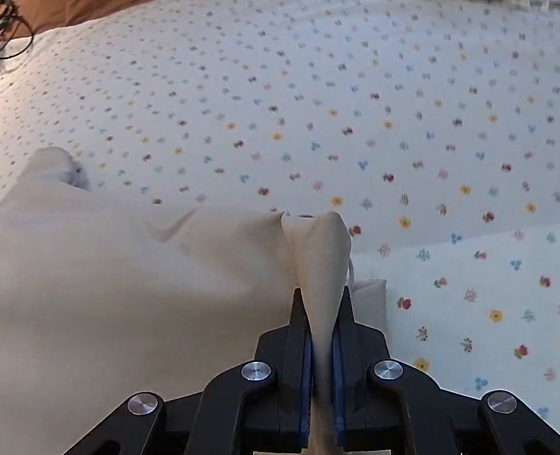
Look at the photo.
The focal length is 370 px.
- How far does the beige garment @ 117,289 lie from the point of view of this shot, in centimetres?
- Around 18.5 centimetres
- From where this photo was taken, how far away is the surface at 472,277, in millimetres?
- Around 189 millimetres
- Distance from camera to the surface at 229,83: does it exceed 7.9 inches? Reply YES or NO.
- YES
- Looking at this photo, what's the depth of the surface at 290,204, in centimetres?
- Around 24.7 centimetres
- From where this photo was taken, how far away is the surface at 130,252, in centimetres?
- Around 19.8 centimetres
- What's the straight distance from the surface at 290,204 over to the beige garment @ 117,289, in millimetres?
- Around 125 millimetres
